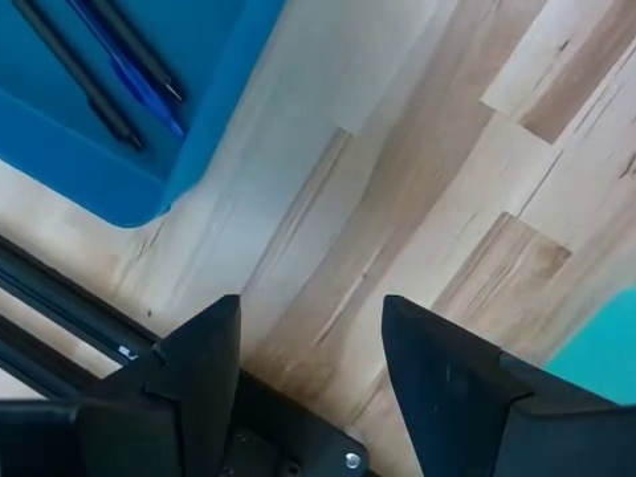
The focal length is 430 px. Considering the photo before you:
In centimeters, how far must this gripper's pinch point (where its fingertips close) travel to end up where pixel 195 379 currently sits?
5.0

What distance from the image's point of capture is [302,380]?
271mm

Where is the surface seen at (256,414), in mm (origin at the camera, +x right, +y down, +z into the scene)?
(-37, 105, 254)

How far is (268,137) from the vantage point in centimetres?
24.2

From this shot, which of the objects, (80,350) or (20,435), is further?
(80,350)

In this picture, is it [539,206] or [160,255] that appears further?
[160,255]

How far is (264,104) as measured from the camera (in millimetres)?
239

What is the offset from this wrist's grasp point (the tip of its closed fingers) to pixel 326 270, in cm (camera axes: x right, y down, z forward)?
(0.4, -0.1, 14.6)

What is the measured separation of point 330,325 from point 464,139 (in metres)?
0.13

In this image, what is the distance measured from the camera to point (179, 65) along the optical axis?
0.24 m

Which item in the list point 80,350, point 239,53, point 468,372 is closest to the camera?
point 468,372

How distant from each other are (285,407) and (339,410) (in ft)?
0.12

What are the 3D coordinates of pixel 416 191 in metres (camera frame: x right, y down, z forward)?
(0.054, -0.026, 0.242)

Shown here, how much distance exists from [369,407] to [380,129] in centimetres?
16.9

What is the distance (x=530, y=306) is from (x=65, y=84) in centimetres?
30.0

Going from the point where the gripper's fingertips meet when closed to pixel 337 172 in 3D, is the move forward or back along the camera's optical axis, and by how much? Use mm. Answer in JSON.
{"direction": "forward", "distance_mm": 134}

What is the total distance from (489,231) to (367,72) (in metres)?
0.11

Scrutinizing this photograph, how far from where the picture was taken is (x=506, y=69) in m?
0.23

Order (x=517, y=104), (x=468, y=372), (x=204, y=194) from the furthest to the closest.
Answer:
(x=204, y=194) > (x=517, y=104) > (x=468, y=372)

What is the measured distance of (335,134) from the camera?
9.42 inches

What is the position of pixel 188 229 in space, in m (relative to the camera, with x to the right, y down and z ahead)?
(-0.079, -0.005, 0.257)

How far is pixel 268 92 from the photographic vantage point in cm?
23.7

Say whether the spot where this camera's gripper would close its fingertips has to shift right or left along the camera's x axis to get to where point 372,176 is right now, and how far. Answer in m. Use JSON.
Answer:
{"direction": "right", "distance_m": 0.030}

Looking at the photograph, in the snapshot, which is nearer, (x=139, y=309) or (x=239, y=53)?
(x=239, y=53)

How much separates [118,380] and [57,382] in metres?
0.27

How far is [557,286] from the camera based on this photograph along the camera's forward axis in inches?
9.72

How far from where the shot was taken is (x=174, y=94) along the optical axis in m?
0.24
